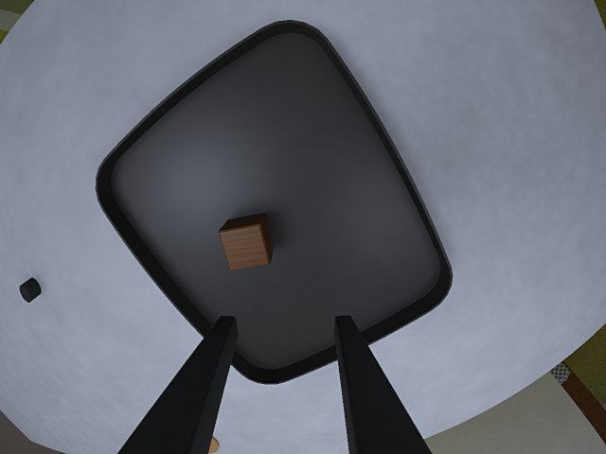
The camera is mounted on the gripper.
1. Judging from the image, how far is the cube at (247, 241) from the spot at pixel (427, 442)? Use cm. Round it. Answer in a sentence.
The cube at (247, 241) and the spot at pixel (427, 442) sit about 77 cm from each other.
2. Tell me the distance between the tray at (310, 187) and the cap at (30, 289). Use cm. Round it. Answer in a sentence.
The tray at (310, 187) and the cap at (30, 289) are 33 cm apart.
3. Give me the range from the camera to the cube at (247, 241). Use cm. Round it. Answer in a sentence.
The picture puts the cube at (247, 241) at a depth of 17 cm.
4. Can you tell how far the spot at pixel (427, 442) is from the camera? Use cm. Round it. Answer in a sentence.
The z-distance from the camera to the spot at pixel (427, 442) is 54 cm.
5. Tell me how far into the scene the spot at pixel (270, 148) sits, measured from the camera. Use cm. Round it. Answer in a sentence.
In this image, the depth of the spot at pixel (270, 148) is roughly 18 cm.
6. The spot at pixel (410, 319) is how far from the camera? Use cm. Round it. Answer in a sentence.
The distance from the camera to the spot at pixel (410, 319) is 20 cm.
7. In three-dimensional space, how far apart are the spot at pixel (270, 148) and the spot at pixel (66, 247)? Use cm. Round it. Answer in a sentence.
Between the spot at pixel (270, 148) and the spot at pixel (66, 247), the distance is 23 cm.
